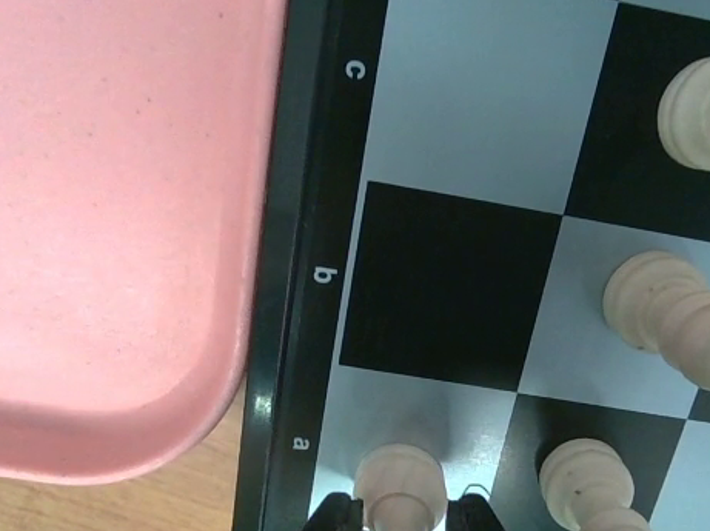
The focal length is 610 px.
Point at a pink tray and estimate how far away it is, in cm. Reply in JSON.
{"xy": [90, 94], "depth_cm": 10.2}
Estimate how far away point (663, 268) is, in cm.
9.3
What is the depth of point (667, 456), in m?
0.111
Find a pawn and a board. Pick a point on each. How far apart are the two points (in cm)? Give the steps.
Pawn: pixel (663, 308), depth: about 8.6 cm
Board: pixel (481, 156), depth: about 9.4 cm
Gap across the image: about 3.5 cm
Depth gap = 9.4 - 8.6 = 0.8 cm
Distance = sqrt(gap across the image^2 + depth gap^2) = sqrt(3.5^2 + 0.8^2) = 3.6 cm
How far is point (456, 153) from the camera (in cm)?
9.3
